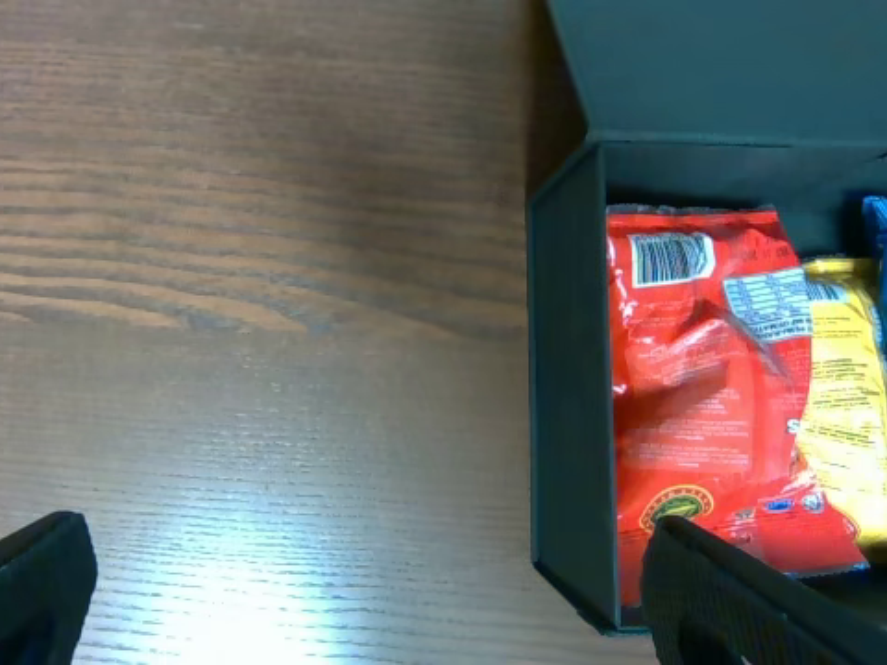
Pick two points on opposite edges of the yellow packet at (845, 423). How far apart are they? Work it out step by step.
Real size: about 12.8 cm
Edge pixels: (824, 258), (862, 548)
Apparent size = sqrt((862 - 824)^2 + (548 - 258)^2) = 292 px
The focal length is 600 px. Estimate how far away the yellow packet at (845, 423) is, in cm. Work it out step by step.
Distance from the camera = focal length * real size / apparent size = 600 * 12.8 / 292 = 26.3 cm
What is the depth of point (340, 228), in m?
0.298
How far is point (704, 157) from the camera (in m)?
0.238
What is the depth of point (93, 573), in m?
0.099
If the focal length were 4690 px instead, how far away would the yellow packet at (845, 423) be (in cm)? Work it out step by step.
Distance from the camera = focal length * real size / apparent size = 4690 * 12.8 / 292 = 205.6 cm
